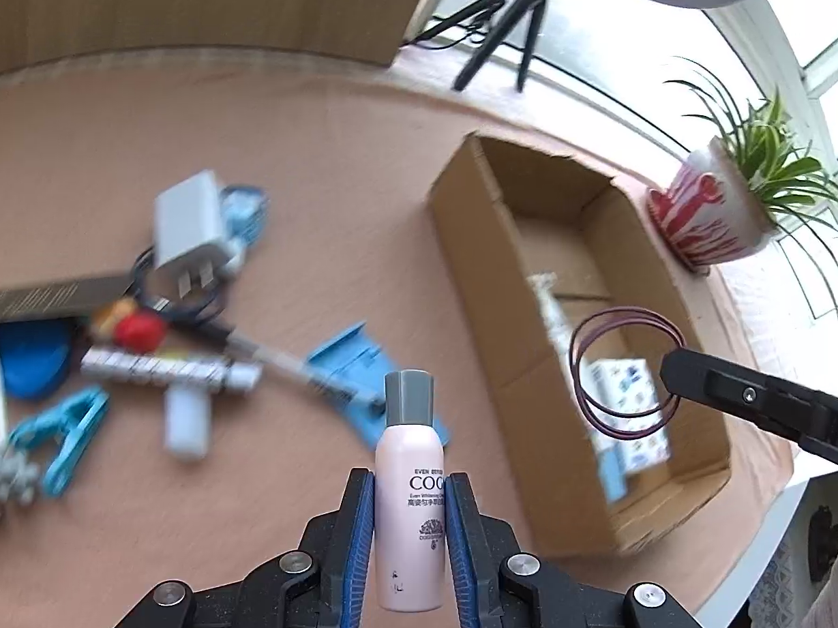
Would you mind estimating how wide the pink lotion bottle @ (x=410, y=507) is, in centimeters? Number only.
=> 2
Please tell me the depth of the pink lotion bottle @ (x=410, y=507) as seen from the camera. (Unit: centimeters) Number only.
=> 11
